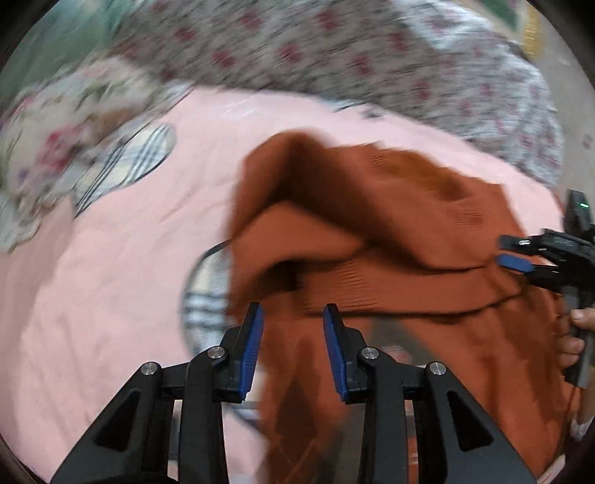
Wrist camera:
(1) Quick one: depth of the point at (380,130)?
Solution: about 37.5 cm
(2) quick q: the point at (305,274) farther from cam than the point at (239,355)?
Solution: yes
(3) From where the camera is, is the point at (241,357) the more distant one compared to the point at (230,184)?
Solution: no
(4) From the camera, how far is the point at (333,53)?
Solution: about 33.7 cm
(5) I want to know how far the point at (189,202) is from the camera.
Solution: about 23.2 cm
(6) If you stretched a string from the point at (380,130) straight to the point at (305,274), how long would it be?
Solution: about 35.5 cm
